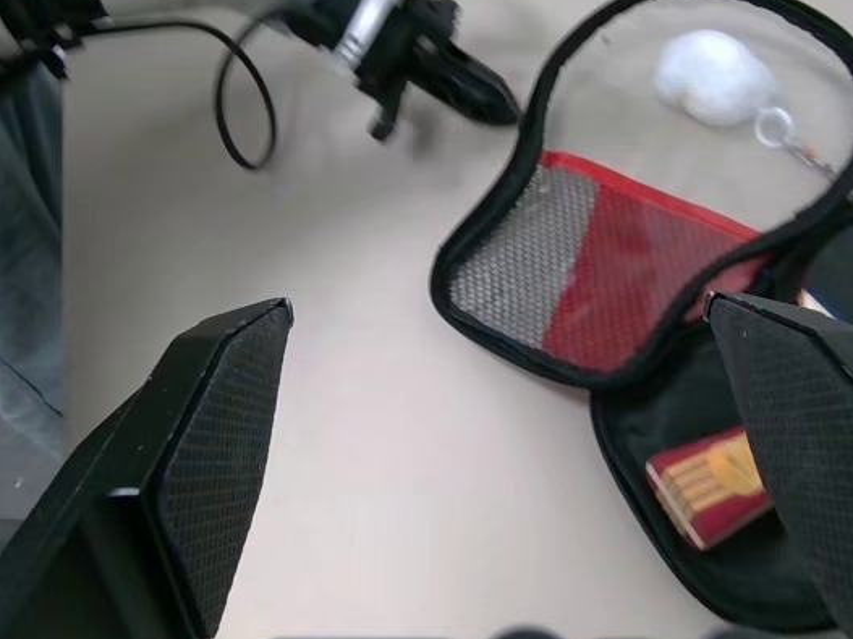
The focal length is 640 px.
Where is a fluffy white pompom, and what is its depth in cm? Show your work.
Location: (709, 76)
Endpoints: (662, 51), (764, 104)
Apparent span = sqrt((764 - 662)^2 + (104 - 51)^2) = 115 px
True span ≈ 6.4 cm
Depth = focal length * true span / apparent span = 640 * 6.4 / 115 = 35.6 cm
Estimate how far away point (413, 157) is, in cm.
37.9
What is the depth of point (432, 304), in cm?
30.2
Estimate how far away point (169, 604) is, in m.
0.07
